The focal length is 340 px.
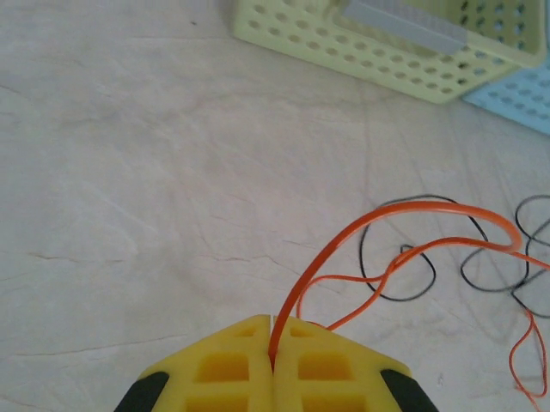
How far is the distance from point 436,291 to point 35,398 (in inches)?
10.67

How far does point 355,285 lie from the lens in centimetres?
24.3

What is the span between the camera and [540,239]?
0.30 m

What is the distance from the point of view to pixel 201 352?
71 mm

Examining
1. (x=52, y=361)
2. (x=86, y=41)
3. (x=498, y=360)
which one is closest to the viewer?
(x=52, y=361)

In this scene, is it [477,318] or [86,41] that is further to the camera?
[477,318]

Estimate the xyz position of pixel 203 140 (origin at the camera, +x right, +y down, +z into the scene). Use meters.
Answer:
(-0.045, -0.045, 0.229)

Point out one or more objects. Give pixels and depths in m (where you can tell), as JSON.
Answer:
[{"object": "table", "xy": [128, 172], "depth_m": 0.212}, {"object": "orange wire", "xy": [421, 204]}, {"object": "yellow-green basket", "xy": [386, 60], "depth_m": 0.242}, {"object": "blue basket", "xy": [523, 103], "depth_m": 0.282}, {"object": "black strand", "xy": [400, 299]}]

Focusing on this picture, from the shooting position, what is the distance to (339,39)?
0.23 m

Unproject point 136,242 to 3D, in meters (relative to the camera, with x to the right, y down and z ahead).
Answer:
(-0.082, 0.022, 0.206)

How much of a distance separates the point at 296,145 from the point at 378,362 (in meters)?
0.20

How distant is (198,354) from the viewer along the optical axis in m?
0.07

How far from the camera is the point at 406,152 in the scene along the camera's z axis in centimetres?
27.6

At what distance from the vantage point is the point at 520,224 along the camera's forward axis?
29.8cm

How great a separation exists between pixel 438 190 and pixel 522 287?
0.371ft

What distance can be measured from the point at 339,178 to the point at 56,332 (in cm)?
20.6

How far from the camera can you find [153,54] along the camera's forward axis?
0.752 ft

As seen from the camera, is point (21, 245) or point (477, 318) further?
point (477, 318)
